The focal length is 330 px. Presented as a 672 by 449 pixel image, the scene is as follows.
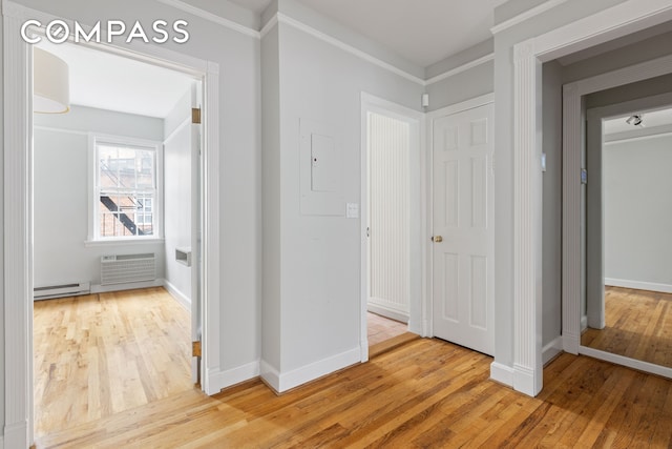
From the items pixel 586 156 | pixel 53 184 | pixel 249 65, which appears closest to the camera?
pixel 249 65

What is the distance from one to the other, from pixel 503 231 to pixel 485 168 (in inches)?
29.4

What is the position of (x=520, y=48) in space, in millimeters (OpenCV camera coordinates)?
(1302, -1239, 2324)

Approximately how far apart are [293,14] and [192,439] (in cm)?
282

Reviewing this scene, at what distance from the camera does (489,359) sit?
288cm

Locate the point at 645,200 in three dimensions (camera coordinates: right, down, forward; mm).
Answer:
(4370, -341, 4648)

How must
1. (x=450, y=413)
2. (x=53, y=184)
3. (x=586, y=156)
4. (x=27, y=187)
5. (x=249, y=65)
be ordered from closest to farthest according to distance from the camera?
1. (x=27, y=187)
2. (x=450, y=413)
3. (x=249, y=65)
4. (x=586, y=156)
5. (x=53, y=184)

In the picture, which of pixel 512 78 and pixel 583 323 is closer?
pixel 512 78

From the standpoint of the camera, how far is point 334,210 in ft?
8.70

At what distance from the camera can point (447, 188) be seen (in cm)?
323

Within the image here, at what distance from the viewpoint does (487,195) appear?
2930 millimetres

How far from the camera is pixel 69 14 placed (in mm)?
1843

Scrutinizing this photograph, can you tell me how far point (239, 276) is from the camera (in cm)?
245

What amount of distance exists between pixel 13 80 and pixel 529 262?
10.6ft

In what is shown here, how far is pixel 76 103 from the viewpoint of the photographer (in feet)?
16.8

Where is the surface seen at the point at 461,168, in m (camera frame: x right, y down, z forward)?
(1.19, -0.53, 3.11)

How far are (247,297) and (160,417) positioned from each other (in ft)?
2.94

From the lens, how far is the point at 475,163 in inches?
119

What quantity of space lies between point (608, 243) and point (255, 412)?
551 centimetres

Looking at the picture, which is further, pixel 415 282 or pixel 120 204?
pixel 120 204

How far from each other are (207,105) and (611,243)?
5767 millimetres

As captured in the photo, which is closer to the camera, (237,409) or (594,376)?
(237,409)

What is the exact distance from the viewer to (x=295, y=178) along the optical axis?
2.42 metres
